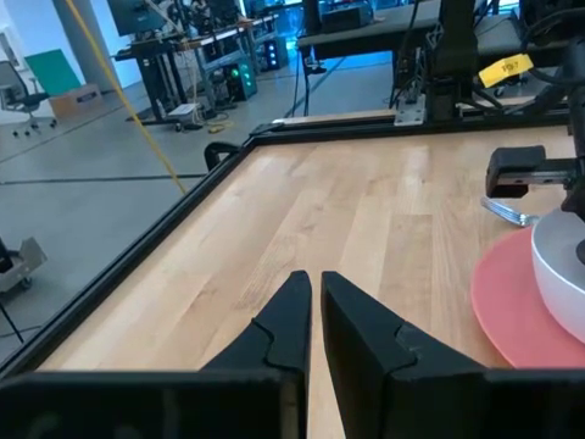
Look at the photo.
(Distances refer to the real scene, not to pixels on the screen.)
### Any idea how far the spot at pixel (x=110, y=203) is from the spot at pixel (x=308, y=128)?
Approx. 2.52 metres.

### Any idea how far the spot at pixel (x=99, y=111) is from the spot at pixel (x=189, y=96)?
Approx. 1.86 metres.

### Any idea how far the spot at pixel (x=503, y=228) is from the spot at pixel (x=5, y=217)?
Approx. 3.63 metres.

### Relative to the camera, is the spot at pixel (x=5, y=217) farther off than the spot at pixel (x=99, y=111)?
No.

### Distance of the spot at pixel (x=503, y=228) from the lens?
Approx. 0.44 metres.

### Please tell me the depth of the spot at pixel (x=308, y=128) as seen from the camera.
Approx. 0.85 metres.

